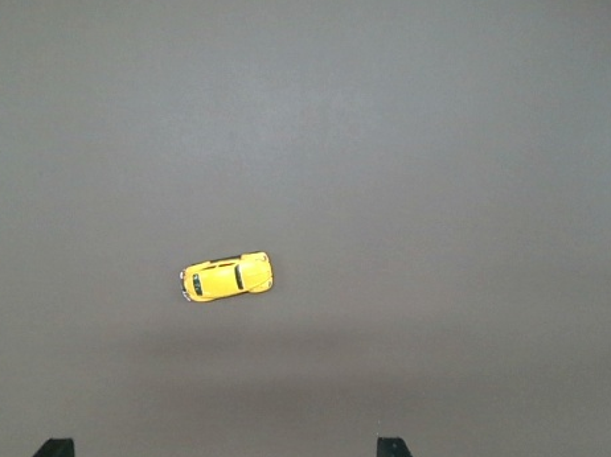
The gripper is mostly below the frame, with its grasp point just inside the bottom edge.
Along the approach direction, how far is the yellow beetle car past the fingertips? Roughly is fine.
approx. 43 centimetres

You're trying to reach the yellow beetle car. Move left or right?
left

